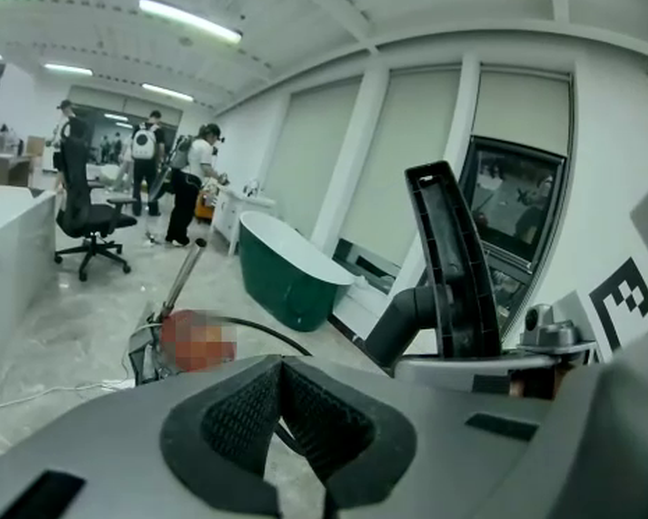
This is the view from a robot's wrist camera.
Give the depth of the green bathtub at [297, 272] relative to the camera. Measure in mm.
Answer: 1472 millimetres
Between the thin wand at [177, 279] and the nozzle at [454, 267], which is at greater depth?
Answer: the thin wand
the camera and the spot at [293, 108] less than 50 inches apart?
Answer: no
